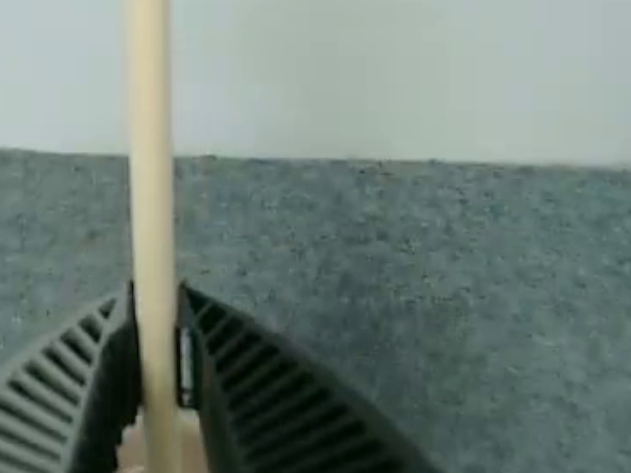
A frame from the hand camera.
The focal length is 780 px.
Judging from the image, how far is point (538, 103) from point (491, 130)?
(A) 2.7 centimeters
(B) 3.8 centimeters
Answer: A
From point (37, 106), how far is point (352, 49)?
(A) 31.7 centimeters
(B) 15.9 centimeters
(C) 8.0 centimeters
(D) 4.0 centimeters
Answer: B
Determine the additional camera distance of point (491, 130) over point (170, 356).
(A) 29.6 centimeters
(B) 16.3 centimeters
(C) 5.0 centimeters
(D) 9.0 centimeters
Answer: A
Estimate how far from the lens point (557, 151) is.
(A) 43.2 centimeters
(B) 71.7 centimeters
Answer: A
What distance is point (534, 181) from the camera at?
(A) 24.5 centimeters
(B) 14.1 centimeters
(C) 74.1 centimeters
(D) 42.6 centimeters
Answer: D
